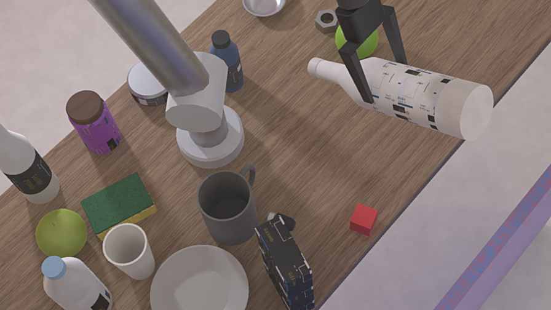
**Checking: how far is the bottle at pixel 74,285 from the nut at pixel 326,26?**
636 millimetres

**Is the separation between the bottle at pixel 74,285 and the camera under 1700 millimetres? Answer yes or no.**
yes

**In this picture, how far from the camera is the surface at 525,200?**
1021 millimetres

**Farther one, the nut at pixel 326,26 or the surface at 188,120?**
the nut at pixel 326,26

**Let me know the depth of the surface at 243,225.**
1120 millimetres

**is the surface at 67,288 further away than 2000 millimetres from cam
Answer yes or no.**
no

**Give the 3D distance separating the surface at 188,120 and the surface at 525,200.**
499 millimetres

